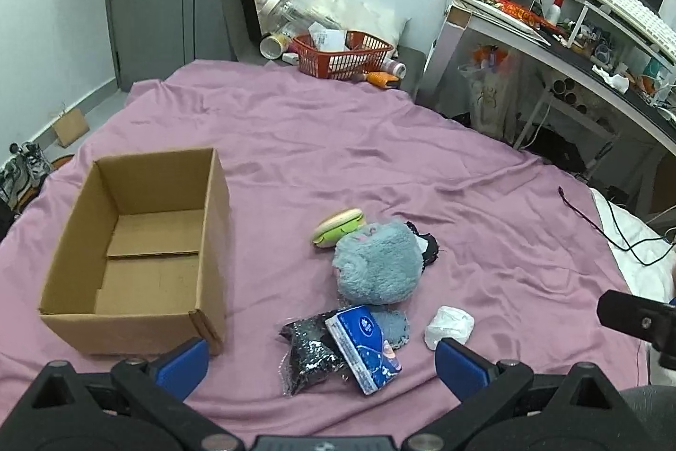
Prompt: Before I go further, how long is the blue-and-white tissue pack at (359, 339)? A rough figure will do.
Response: 7 centimetres or so.

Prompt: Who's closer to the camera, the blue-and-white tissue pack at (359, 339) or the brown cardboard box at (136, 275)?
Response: the blue-and-white tissue pack

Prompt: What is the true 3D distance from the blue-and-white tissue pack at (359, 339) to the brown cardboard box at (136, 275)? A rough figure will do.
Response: Roughly 25 centimetres.

